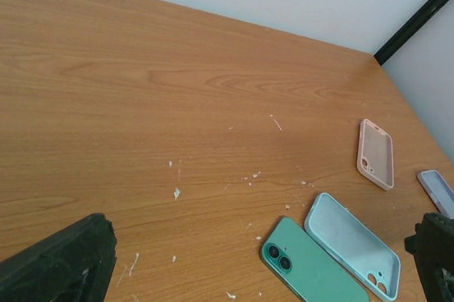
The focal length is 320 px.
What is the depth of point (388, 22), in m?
0.878
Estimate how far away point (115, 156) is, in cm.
35.2
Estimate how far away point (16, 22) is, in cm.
39.8
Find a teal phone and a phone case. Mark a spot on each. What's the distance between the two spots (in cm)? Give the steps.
Teal phone: pixel (291, 253), depth ≈ 38.1 cm
Phone case: pixel (331, 225), depth ≈ 44.3 cm
Gap across the image ≈ 6.3 cm
Depth gap = 44.3 - 38.1 = 6.2 cm
Total distance = √(gap across the image² + depth gap²) = √(6.3² + 6.2²) = 8.8 cm
